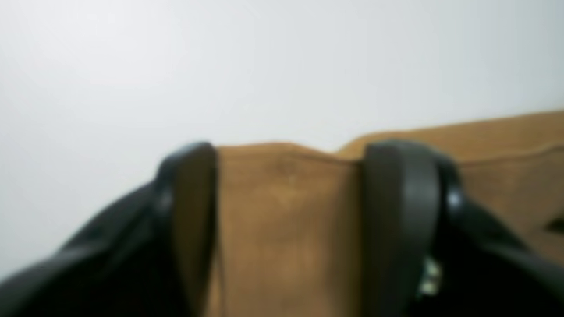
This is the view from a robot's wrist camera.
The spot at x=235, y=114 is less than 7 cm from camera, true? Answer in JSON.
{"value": false}

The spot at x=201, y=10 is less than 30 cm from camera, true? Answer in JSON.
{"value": true}

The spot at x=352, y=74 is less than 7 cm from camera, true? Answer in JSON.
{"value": false}

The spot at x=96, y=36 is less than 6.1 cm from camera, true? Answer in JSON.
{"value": false}

